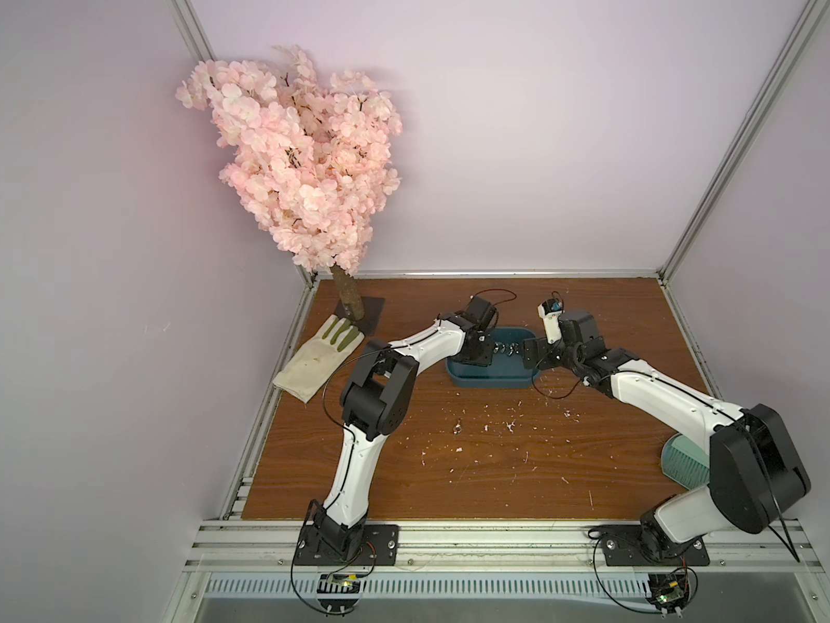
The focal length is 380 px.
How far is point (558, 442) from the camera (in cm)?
88.5
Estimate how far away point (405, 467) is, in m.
0.855
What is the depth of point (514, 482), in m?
0.826
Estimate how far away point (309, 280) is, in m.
1.259
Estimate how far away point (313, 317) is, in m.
1.138
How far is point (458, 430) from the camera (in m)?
0.892
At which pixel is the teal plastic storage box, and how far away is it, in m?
(506, 342), 1.045 m
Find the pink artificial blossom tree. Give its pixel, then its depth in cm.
(309, 163), 68.4 cm
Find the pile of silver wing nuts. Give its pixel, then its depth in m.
(508, 348), 1.043 m
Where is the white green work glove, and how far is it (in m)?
(326, 352), 1.047 m
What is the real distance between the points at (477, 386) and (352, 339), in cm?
38.3
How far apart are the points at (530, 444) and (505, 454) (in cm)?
6.5
